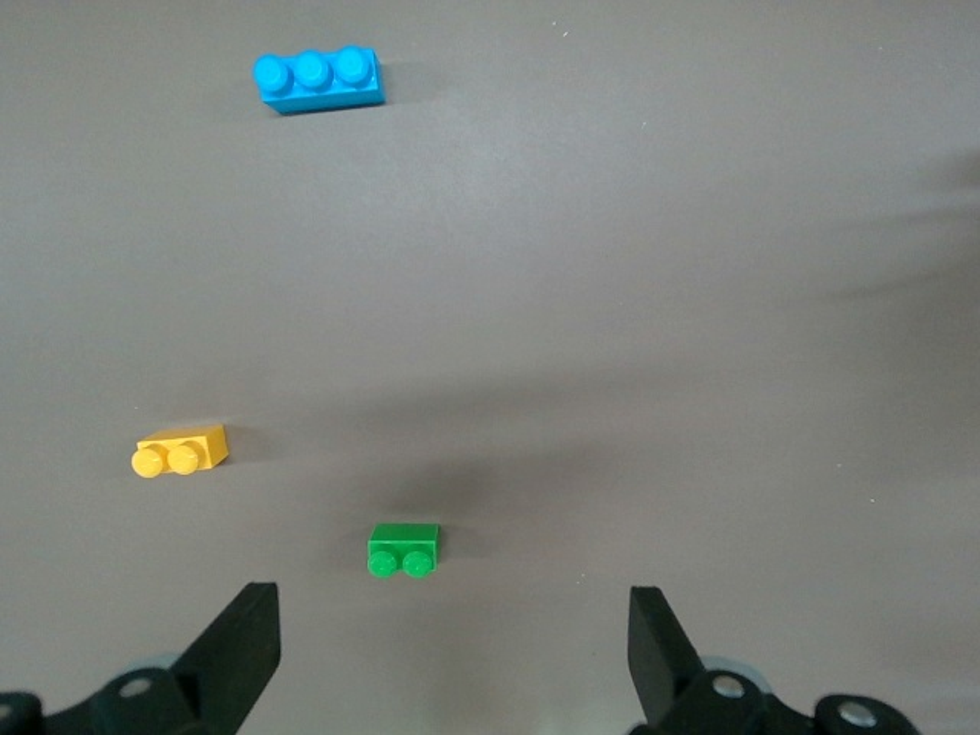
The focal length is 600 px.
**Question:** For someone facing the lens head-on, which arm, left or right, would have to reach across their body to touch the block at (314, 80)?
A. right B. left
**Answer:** B.

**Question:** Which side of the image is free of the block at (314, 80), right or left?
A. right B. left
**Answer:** A.

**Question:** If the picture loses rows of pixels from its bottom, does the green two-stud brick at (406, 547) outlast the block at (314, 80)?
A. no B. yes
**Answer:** A.

